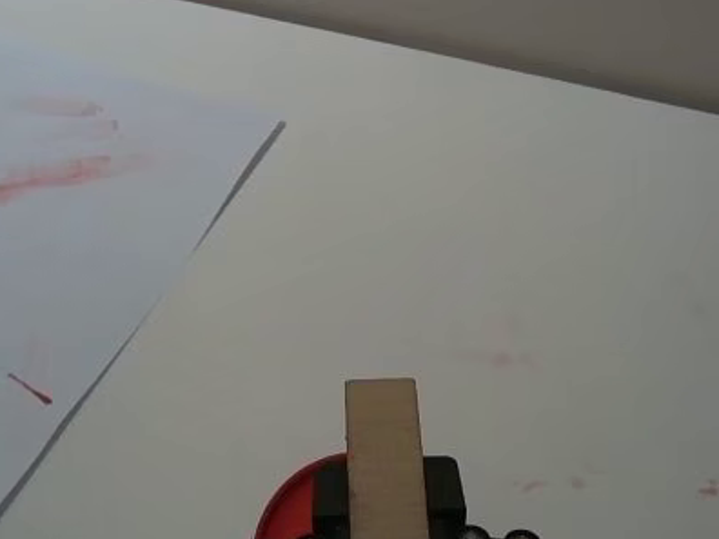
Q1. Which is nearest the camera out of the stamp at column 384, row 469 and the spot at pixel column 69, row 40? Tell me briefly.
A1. The stamp at column 384, row 469, it seems.

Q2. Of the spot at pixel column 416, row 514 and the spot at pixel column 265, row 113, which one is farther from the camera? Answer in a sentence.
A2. The farther one is the spot at pixel column 265, row 113.

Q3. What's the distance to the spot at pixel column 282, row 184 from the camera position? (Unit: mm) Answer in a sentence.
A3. I'd estimate 327 mm.

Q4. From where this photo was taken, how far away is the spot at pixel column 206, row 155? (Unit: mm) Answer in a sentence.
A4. It's 336 mm away.

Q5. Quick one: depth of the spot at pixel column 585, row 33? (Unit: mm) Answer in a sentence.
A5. The depth is 365 mm.

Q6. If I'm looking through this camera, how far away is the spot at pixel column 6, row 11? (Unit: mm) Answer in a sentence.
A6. Its depth is about 398 mm.

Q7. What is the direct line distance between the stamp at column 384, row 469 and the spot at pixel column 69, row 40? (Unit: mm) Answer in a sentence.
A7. That's roughly 322 mm.

